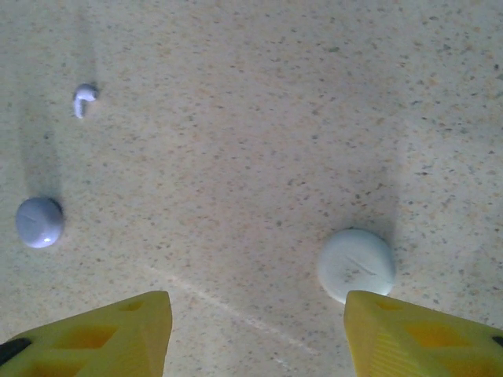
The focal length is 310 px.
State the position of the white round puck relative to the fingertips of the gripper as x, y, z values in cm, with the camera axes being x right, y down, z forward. (6.3, 1.2, 9.8)
